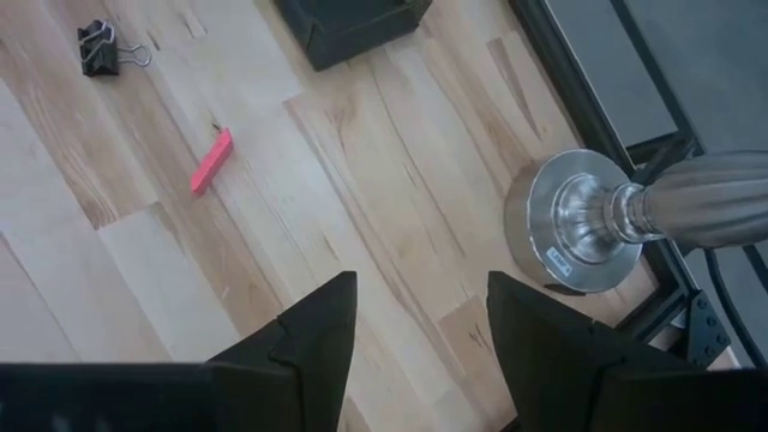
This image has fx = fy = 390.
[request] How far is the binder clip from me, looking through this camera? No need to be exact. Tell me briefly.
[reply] Depth: 26 centimetres.
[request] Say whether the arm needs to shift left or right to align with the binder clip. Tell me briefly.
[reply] Left, that's it.
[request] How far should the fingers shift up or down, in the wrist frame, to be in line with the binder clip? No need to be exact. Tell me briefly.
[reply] Roughly 7 centimetres up.
